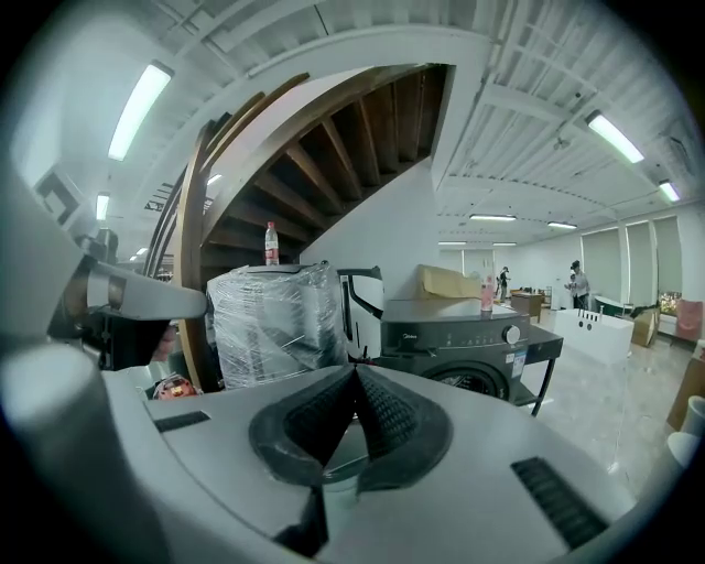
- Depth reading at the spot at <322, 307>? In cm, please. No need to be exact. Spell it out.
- seventy-six centimetres
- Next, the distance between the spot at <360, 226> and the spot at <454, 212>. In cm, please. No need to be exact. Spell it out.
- three hundred thirteen centimetres
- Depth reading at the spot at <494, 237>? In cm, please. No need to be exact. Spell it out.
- four hundred twenty-two centimetres
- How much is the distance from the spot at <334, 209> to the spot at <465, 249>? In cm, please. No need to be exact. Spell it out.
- five hundred nineteen centimetres
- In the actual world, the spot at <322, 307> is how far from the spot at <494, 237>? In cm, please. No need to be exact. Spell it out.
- five hundred eighty-six centimetres
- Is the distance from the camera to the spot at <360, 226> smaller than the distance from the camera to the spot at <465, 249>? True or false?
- true
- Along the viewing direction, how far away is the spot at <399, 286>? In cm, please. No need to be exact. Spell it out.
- one hundred ninety-six centimetres
